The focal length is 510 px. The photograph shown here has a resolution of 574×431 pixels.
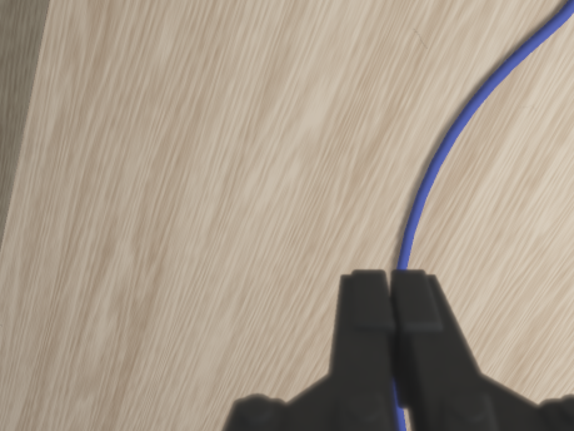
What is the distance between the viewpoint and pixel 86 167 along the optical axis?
0.971ft

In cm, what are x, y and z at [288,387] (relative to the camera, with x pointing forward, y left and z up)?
(34.5, -0.1, -11.4)

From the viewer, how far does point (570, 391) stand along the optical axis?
1.066 ft

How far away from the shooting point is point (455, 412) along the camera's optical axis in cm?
6.8

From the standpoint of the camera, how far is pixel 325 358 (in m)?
0.333

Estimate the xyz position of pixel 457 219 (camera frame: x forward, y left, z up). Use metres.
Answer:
(0.286, -0.098, -0.003)

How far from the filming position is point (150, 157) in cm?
29.0

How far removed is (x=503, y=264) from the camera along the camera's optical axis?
0.965 ft

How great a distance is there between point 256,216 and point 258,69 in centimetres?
8.3

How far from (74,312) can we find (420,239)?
0.221 m

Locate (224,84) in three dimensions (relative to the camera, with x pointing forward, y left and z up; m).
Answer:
(0.269, 0.033, 0.069)

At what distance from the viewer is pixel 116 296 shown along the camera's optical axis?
0.329 meters

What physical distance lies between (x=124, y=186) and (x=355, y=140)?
134mm

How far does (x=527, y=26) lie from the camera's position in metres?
0.241

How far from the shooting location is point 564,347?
1.025 feet
